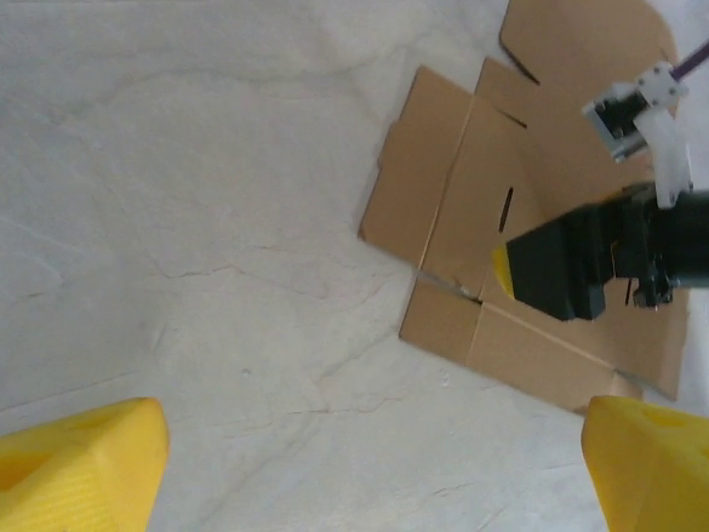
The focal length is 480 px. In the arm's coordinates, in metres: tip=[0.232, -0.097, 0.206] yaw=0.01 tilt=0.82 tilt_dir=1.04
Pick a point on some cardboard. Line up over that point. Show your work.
Cardboard: at (482, 165)
Where the gripper would land: (202, 378)
Gap right in the image ≈ 0.200 m
Gap up in the image ≈ 0.155 m
Image right, in the arm's axes = (cos(yaw), sin(yaw)) = (cos(0.01), sin(0.01)) = (1.000, 0.010)
Image up, in the arm's axes = (-sin(yaw), cos(yaw)) = (-0.010, 1.000)
Move = gap right × image right + gap up × image up = 0.200 × (1.000, 0.010) + 0.155 × (-0.010, 1.000) = (0.198, 0.157) m
New position = tip + move = (0.232, -0.097) + (0.198, 0.157) = (0.430, 0.060) m
Distance to move = √(0.198² + 0.157²) = 0.253 m
Lined up before moving (within 0.02 m)? 0.253 ≥ 0.02, so no
